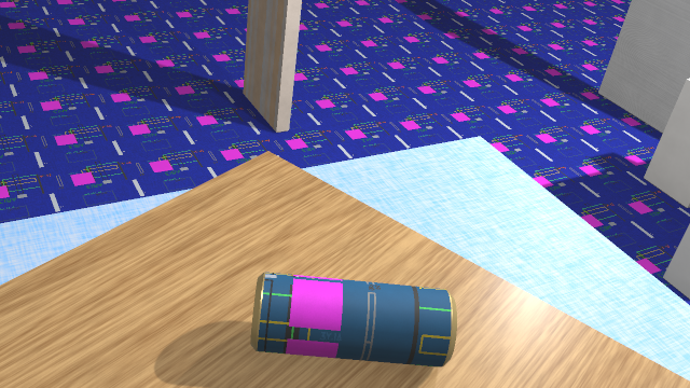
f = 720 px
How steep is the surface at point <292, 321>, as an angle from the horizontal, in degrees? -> 57
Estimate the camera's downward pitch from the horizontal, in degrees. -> 34
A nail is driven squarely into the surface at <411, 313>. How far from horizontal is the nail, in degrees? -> 61
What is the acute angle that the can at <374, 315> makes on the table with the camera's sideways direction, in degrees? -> 0
